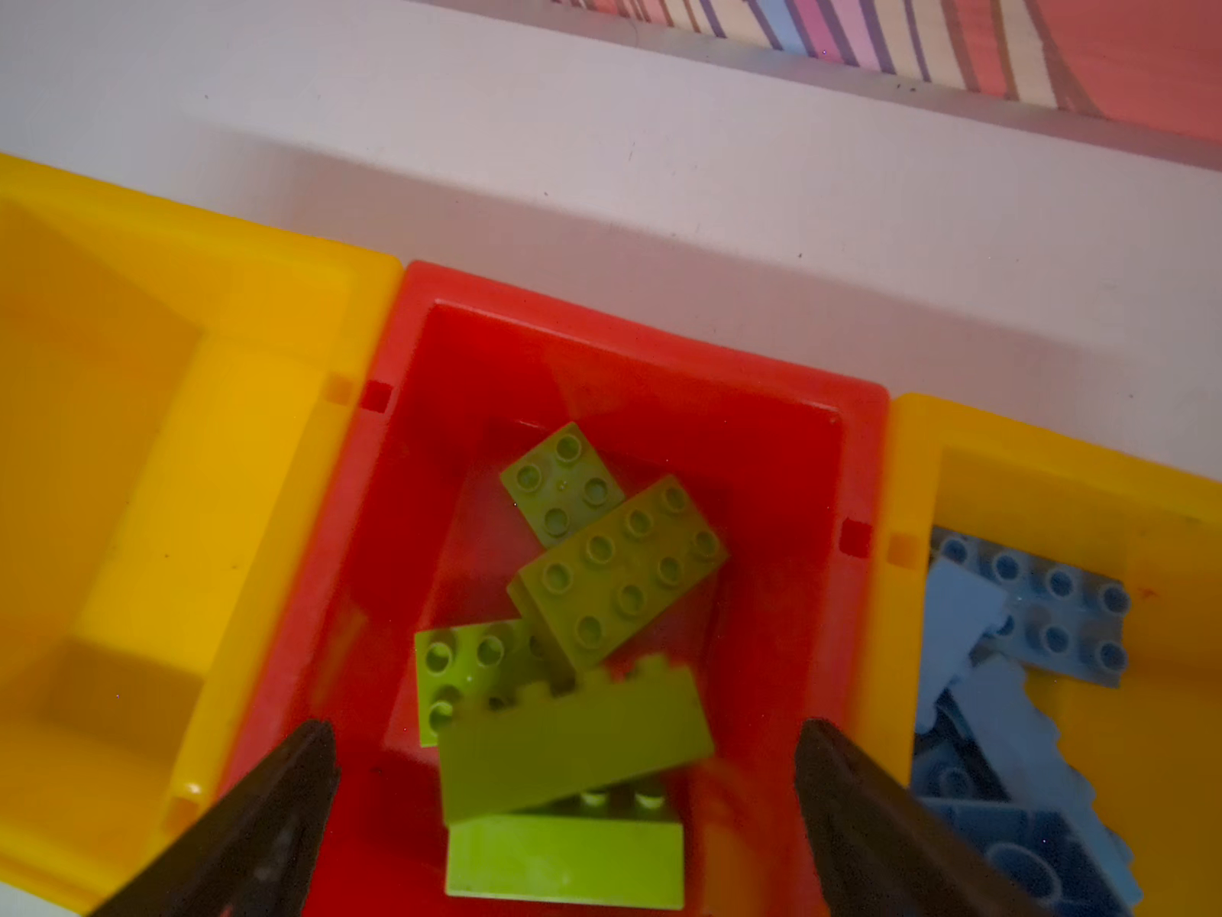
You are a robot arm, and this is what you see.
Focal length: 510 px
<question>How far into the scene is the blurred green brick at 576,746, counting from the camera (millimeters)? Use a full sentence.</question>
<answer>In camera coordinates, the blurred green brick at 576,746 has a depth of 137mm.</answer>
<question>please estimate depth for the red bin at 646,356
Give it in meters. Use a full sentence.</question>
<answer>Looking through the camera, the red bin at 646,356 is about 0.12m away.</answer>
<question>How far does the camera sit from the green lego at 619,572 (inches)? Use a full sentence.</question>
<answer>Measured from the camera, the green lego at 619,572 is 6in away.</answer>
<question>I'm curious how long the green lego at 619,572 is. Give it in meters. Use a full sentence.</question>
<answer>Judging from the image, the green lego at 619,572 is about 0.06m long.</answer>
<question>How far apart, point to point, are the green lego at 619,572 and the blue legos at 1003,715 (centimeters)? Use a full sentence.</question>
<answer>The green lego at 619,572 and the blue legos at 1003,715 are 11cm apart.</answer>
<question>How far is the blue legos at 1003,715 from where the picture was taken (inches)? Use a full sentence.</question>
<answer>In camera coordinates, the blue legos at 1003,715 has a depth of 6in.</answer>
